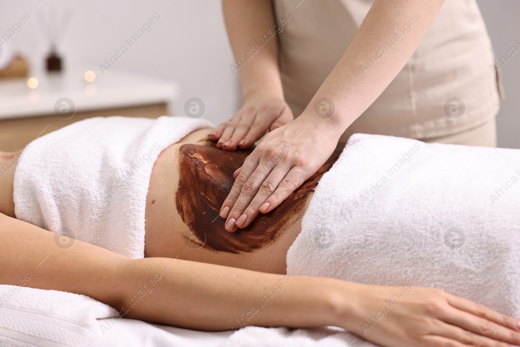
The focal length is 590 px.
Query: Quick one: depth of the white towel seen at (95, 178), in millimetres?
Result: 819 mm
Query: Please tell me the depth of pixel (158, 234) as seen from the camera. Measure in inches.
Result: 31.3 in
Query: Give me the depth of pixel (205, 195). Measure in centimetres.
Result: 80.6 cm
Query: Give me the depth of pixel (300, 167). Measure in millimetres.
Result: 762 mm
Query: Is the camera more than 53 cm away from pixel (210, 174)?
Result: yes
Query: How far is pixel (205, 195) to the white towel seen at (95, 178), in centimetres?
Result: 15.5 cm
